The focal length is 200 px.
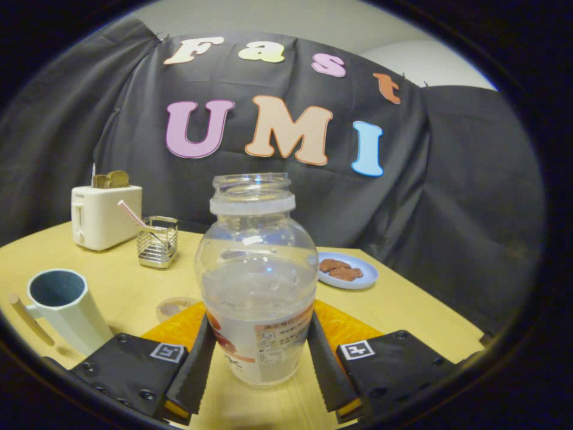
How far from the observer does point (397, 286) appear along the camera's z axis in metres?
0.410

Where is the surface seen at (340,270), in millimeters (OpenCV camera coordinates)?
(132, 149, 442)

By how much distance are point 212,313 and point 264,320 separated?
28 mm

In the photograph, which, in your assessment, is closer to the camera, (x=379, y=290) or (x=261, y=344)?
(x=261, y=344)

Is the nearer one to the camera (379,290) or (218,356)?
(218,356)

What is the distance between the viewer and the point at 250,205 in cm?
8.5

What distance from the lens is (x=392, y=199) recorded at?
790mm

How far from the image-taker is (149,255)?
0.316 metres

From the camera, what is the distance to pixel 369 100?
2.492 ft

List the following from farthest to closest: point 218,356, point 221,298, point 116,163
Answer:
point 116,163 → point 218,356 → point 221,298

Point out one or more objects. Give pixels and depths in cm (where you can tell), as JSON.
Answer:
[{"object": "wire holder", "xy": [157, 240]}, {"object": "orange mat", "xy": [343, 327], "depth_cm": 9.3}, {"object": "round coaster", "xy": [173, 308], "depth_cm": 21.7}, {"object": "white toaster", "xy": [104, 215], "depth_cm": 31.0}, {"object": "wooden table", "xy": [415, 316], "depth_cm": 27.8}, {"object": "pale faceted cup", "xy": [65, 307]}]

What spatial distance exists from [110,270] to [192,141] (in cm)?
63.0

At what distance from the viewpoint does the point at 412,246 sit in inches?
31.79

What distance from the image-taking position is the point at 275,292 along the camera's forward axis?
81 millimetres

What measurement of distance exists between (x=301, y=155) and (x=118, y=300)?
0.760 metres

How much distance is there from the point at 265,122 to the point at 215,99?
0.263 m

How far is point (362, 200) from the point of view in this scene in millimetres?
769

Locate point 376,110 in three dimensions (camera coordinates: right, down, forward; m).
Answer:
(0.467, -0.593, 0.768)
